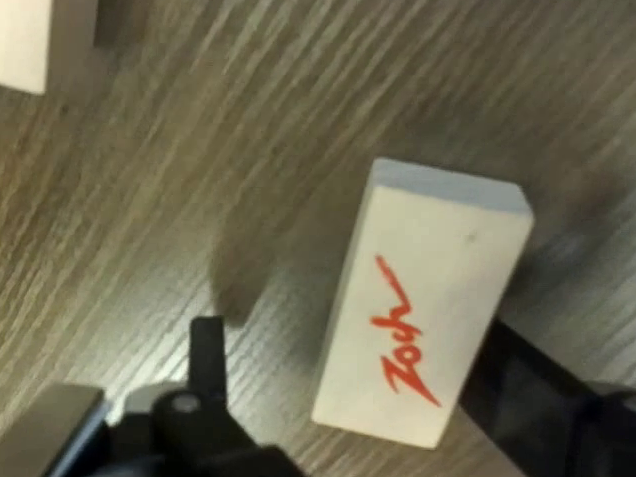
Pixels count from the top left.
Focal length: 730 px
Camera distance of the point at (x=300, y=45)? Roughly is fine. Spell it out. fourteen centimetres
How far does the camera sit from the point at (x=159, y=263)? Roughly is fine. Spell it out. seventeen centimetres
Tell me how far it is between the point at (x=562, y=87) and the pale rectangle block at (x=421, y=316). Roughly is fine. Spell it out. five centimetres
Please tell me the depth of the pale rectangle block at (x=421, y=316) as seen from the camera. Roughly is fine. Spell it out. fourteen centimetres
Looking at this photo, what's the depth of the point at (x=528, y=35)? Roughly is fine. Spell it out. fourteen centimetres
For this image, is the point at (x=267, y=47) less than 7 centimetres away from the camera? no
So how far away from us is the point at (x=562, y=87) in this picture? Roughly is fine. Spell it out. fourteen centimetres
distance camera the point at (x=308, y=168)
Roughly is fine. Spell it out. fifteen centimetres
